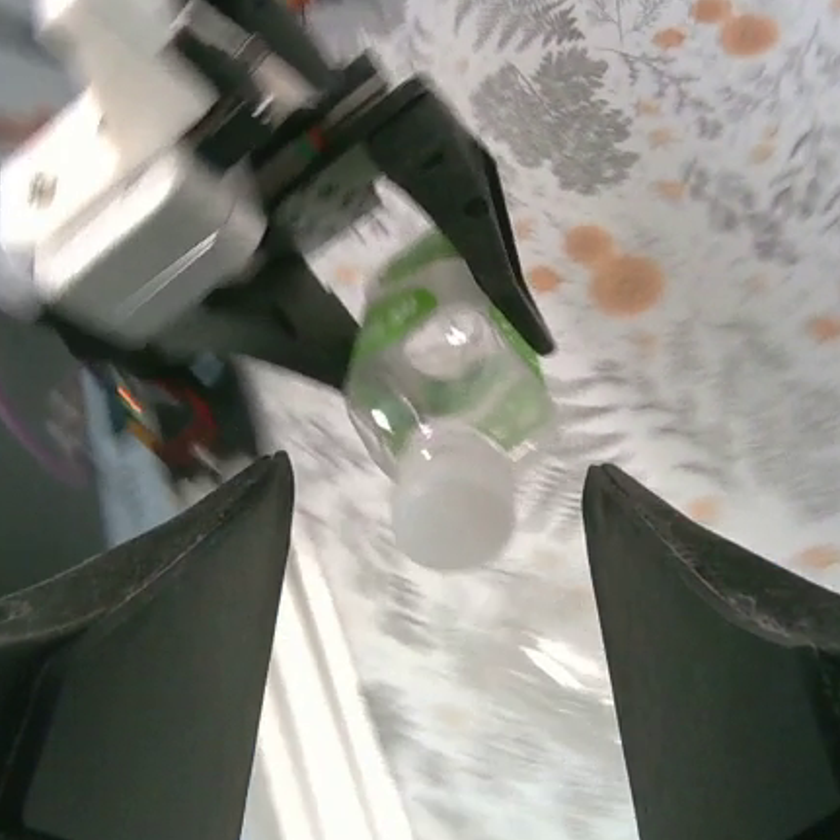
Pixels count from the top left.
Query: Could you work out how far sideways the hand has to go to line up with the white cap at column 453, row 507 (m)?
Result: 0.003 m right.
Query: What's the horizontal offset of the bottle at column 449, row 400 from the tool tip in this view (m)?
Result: 0.002 m right.
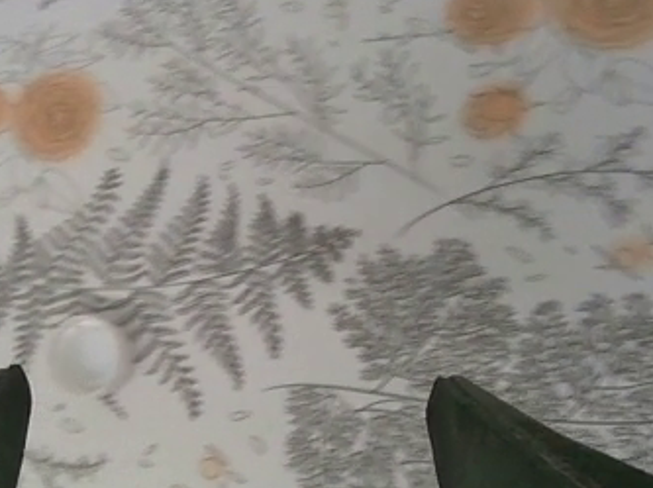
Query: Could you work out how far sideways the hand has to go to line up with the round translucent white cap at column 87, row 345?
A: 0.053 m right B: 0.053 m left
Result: B
